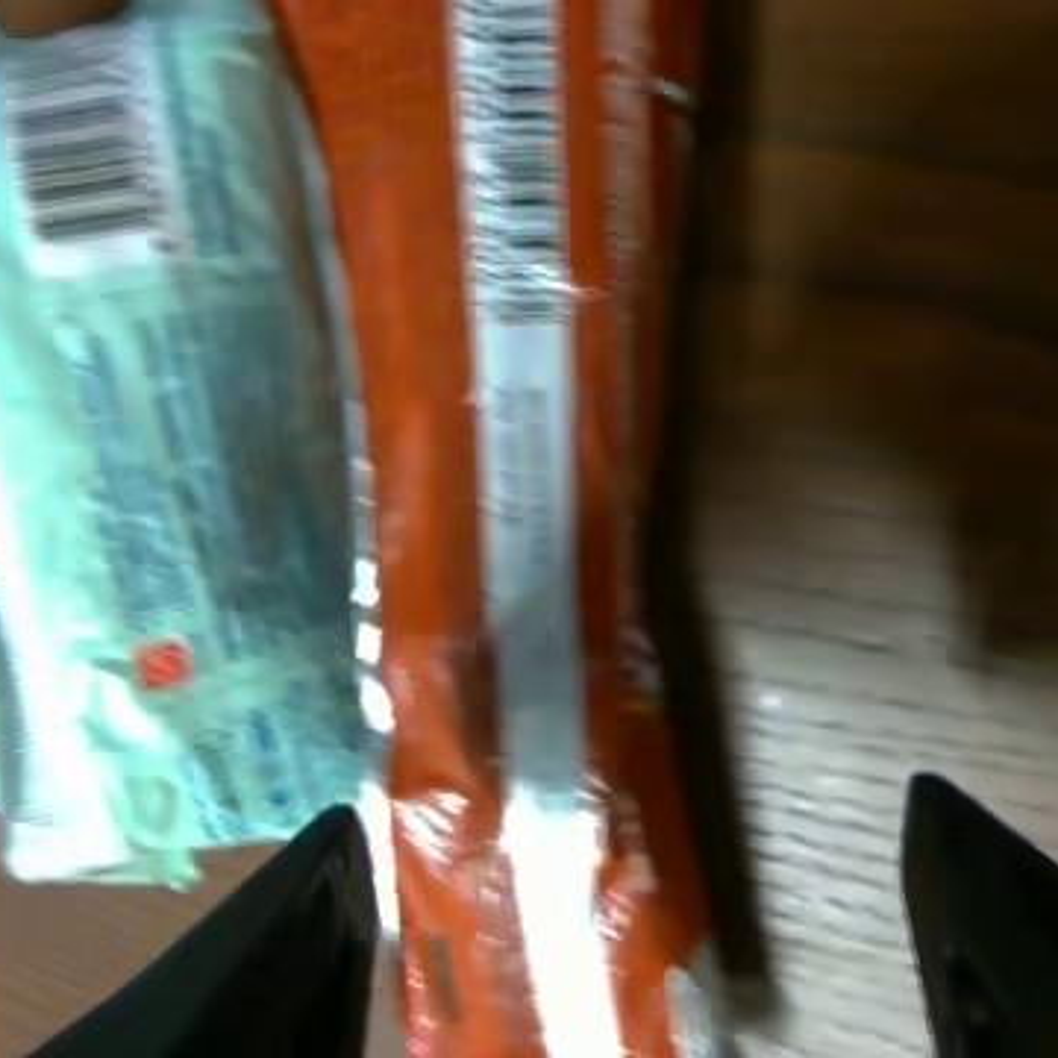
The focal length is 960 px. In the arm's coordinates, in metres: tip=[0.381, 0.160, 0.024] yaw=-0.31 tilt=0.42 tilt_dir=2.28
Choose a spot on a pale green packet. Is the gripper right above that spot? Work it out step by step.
Pale green packet: pixel (33, 230)
Where the gripper would land: (647, 817)
Gap right in the image ≈ -0.062 m
Gap up in the image ≈ 0.063 m
Image right, in the arm's axes = (cos(yaw), sin(yaw)) = (cos(-0.31), sin(-0.31)) = (0.952, -0.305)
Image up, in the arm's axes = (-sin(yaw), cos(yaw)) = (0.305, 0.952)
Move = gap right * image right + gap up * image up = -0.062 * (0.952, -0.305) + 0.063 * (0.305, 0.952) = (-0.040, 0.079) m
Target = tip + move = (0.381, 0.160) + (-0.040, 0.079) = (0.341, 0.239) m
Length of the move = sqrt((-0.040)^2 + 0.079^2) = 0.089 m
Lined up (within 0.02 m)? 0.089 >= 0.02, so no
